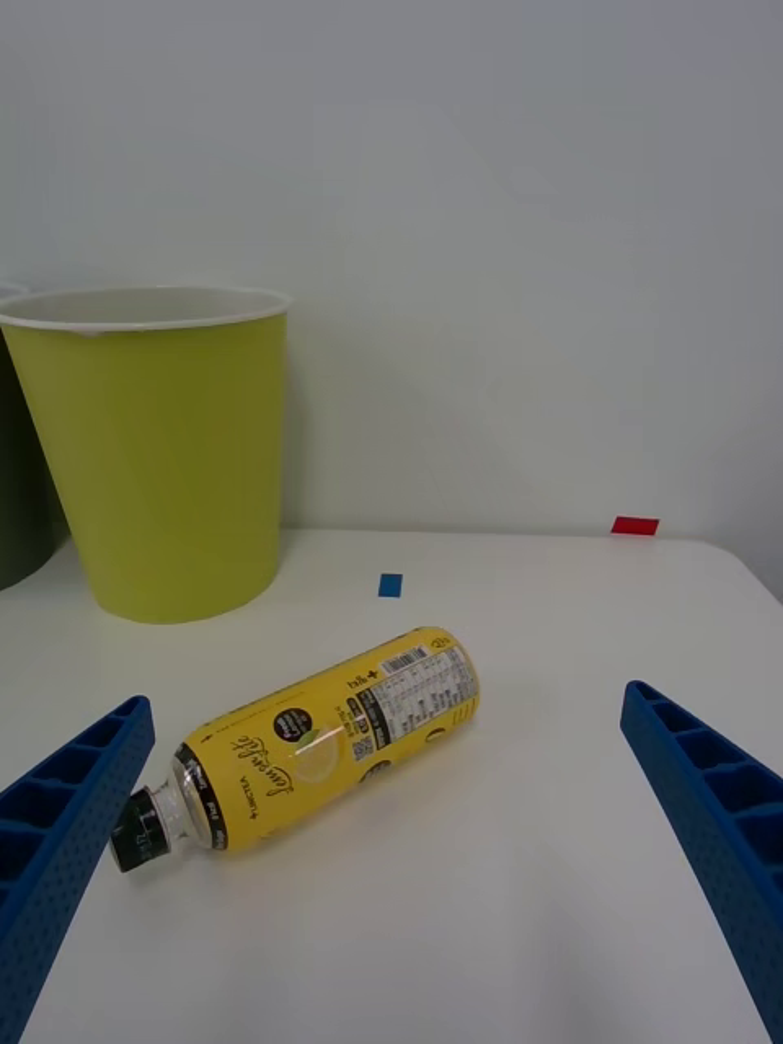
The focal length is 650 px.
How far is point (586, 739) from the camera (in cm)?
39.7
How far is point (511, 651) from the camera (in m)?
0.476
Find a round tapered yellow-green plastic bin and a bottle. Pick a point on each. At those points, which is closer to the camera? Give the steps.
Round tapered yellow-green plastic bin: pixel (163, 444), depth ≈ 42.5 cm
Bottle: pixel (252, 774), depth ≈ 30.0 cm
Comparison: 30.0 < 42.5
Answer: bottle
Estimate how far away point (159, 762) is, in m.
0.374
